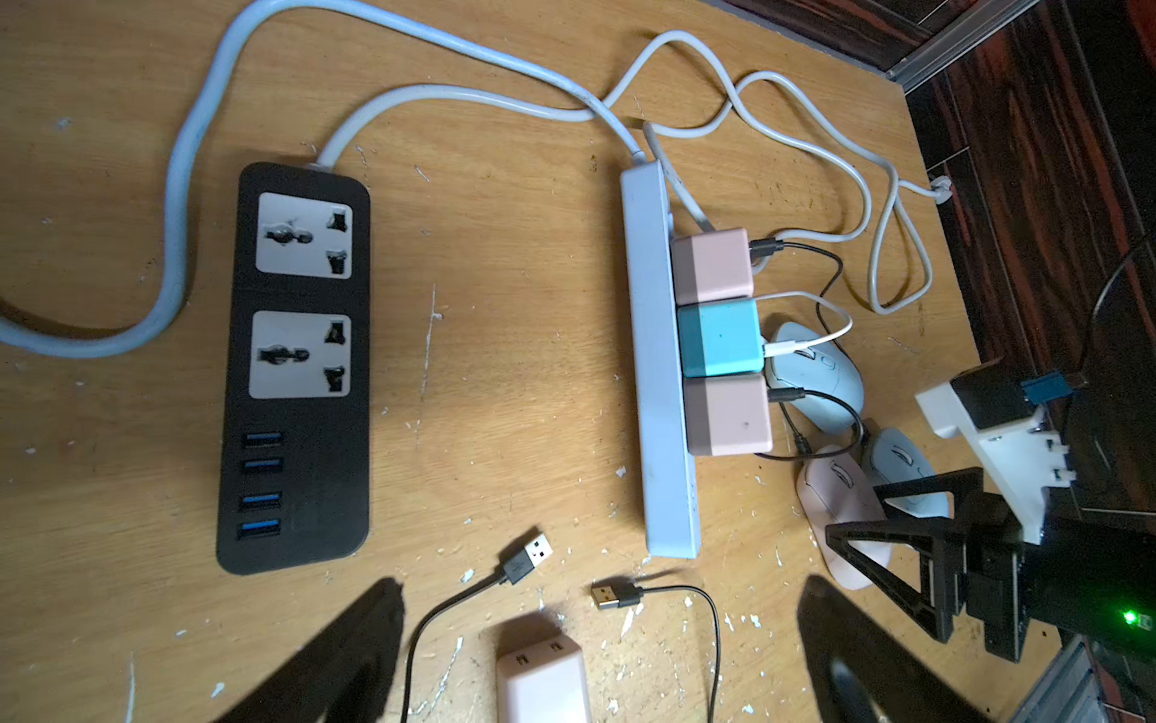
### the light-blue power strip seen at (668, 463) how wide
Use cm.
2.5 centimetres.

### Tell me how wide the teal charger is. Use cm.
4.4 centimetres.

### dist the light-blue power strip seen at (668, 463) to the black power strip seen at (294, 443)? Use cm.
17.2 centimetres.

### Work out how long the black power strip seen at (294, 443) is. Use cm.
15.3 centimetres.

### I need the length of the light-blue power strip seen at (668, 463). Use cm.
21.9 centimetres.

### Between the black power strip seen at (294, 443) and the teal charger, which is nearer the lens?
The black power strip.

